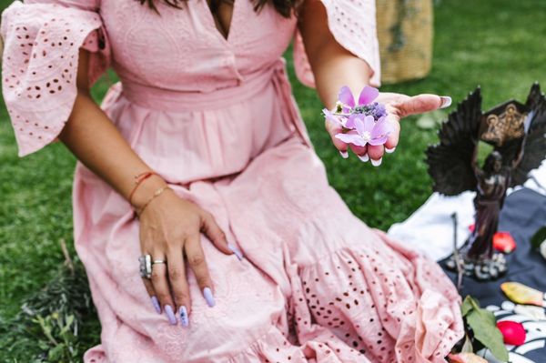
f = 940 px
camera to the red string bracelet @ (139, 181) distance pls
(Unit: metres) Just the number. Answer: 1.25
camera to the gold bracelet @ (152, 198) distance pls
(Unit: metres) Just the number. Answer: 1.24
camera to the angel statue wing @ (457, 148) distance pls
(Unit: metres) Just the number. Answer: 1.37
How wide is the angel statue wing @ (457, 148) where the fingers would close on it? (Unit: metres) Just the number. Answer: 0.07
